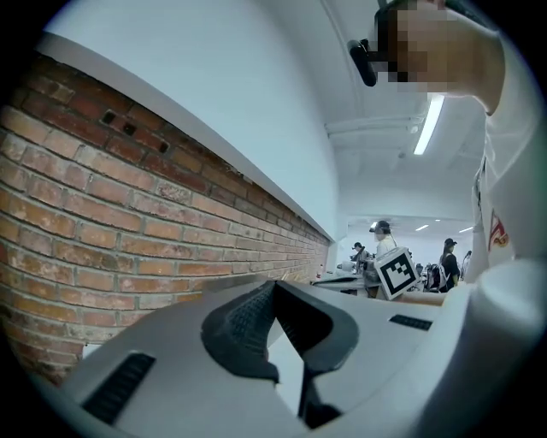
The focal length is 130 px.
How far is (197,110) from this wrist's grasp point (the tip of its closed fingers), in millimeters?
402

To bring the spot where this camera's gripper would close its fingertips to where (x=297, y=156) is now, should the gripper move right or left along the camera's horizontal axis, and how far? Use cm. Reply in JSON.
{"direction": "right", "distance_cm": 14.3}

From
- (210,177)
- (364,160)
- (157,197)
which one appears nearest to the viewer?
(157,197)

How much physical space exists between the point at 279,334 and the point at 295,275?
2.440 ft

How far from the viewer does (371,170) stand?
2.541 meters

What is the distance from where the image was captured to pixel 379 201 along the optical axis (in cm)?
246.6

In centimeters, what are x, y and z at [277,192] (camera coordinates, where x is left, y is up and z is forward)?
(-2.1, 13.4, 64.1)

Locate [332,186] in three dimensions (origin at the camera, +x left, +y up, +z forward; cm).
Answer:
(-91.6, 49.5, 188.5)

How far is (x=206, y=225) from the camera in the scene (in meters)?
0.443

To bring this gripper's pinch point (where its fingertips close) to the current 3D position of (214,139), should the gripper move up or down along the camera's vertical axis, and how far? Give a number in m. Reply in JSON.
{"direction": "up", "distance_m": 0.288}

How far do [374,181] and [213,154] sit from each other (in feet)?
11.408

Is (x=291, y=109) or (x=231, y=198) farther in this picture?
(x=291, y=109)

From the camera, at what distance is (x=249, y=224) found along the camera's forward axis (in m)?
0.638

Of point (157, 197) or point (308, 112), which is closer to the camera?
point (157, 197)

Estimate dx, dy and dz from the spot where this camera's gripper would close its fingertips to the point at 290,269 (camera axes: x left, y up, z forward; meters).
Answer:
(-0.139, -0.391, 0.961)

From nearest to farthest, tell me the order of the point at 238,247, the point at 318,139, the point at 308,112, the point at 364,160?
the point at 238,247, the point at 308,112, the point at 318,139, the point at 364,160

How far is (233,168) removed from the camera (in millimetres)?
526

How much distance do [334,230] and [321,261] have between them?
24.86 inches

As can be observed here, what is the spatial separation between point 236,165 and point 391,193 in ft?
11.365

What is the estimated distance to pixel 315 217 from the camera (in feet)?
3.667

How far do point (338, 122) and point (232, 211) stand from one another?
1.829 metres

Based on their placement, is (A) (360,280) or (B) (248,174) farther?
(B) (248,174)

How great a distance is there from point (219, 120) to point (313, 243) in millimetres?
1603

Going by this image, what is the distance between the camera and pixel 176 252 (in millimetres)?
350

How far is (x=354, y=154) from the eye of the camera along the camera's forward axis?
2.216m

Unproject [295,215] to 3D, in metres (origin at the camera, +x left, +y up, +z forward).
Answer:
(-0.186, 0.029, 1.081)

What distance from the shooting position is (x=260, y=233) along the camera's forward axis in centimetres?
70.9
